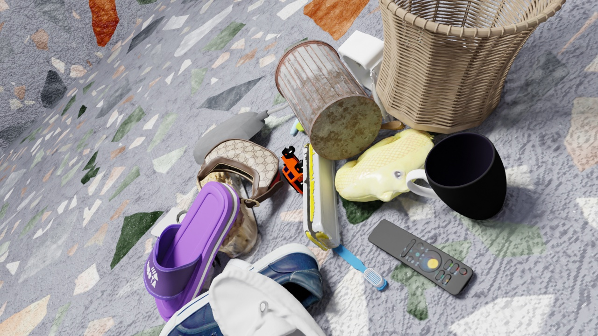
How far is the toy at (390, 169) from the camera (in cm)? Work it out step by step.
Opposite edges: (337, 191), (433, 143)
Actual size parallel to the image plane ≈ 16.6 cm
Size in pixels = √((433 - 337)² + (191 - 143)²) = 107 px
Focal length ≈ 430 px
Distance = focal length × actual size / size in pixels = 430 × 16.6 / 107 = 66.7 cm
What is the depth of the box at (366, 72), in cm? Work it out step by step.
Opposite edges: (343, 43), (393, 120)
Actual size parallel to the image plane ≈ 16.5 cm
Size in pixels = √((393 - 343)² + (120 - 43)²) = 92 px
Distance = focal length × actual size / size in pixels = 430 × 16.5 / 92 = 77.1 cm
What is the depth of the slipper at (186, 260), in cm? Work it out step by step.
Opposite edges: (226, 184), (161, 317)
Actual size parallel to the image plane ≈ 25.1 cm
Size in pixels = √((226 - 161)² + (317 - 184)²) = 148 px
Distance = focal length × actual size / size in pixels = 430 × 25.1 / 148 = 72.9 cm
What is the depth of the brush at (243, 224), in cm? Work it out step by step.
Opposite edges: (217, 171), (243, 255)
Actual size parallel to the image plane ≈ 17.3 cm
Size in pixels = √((243 - 217)² + (255 - 171)²) = 88 px
Distance = focal length × actual size / size in pixels = 430 × 17.3 / 88 = 84.5 cm
